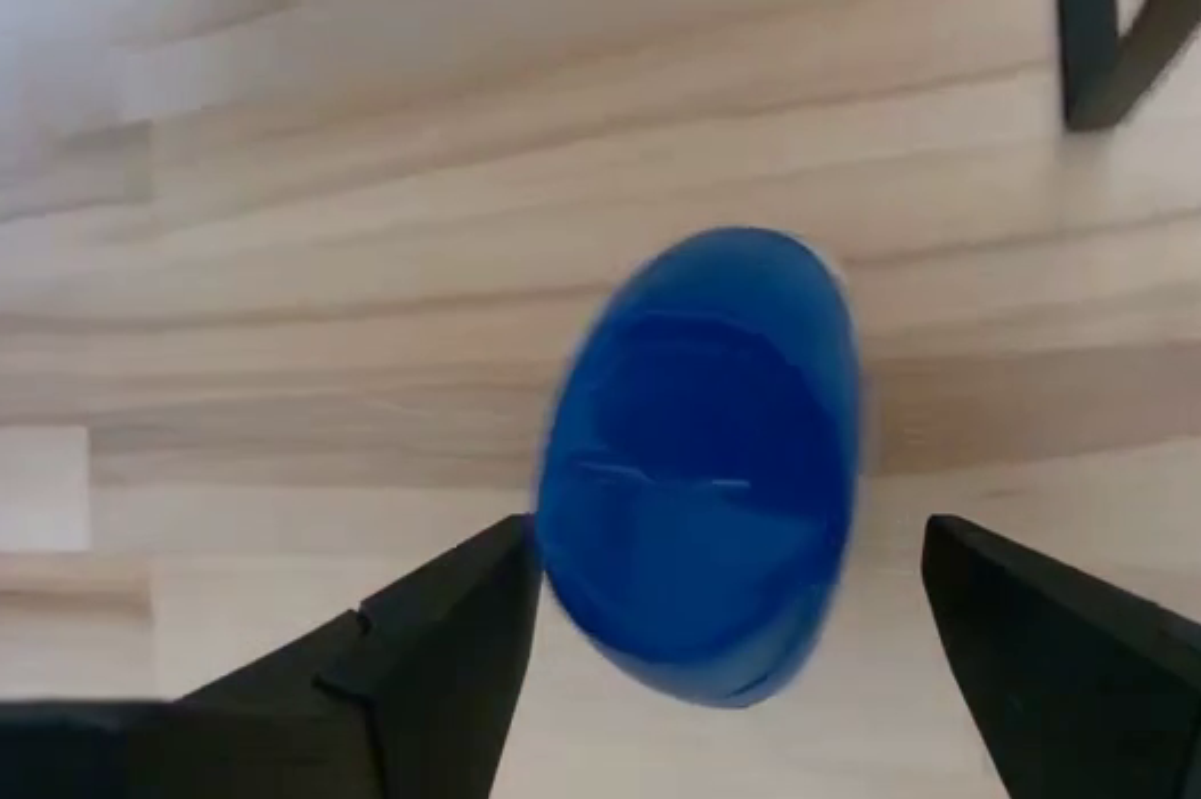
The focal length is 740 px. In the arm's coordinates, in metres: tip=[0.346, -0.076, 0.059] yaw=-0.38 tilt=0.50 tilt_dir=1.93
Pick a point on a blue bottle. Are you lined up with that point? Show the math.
Blue bottle: pixel (699, 475)
Where the gripper would land: (742, 539)
Offset right in the picture ≈ 0.001 m
Offset up in the picture ≈ 0.011 m
Picture right, in the arm's axes = (cos(yaw), sin(yaw)) = (cos(-0.38), sin(-0.38)) = (0.929, -0.371)
Picture up, in the arm's axes = (-sin(yaw), cos(yaw)) = (0.371, 0.929)
Move = offset right · picture right + offset up · picture up = 0.001 · (0.929, -0.371) + 0.011 · (0.371, 0.929) = (0.005, 0.010) m
New position = tip + move = (0.346, -0.076) + (0.005, 0.010) = (0.351, -0.066) m
Distance to move = √(0.005² + 0.010²) = 0.011 m
Lined up (within 0.02 m)? 0.011 < 0.02, so yes
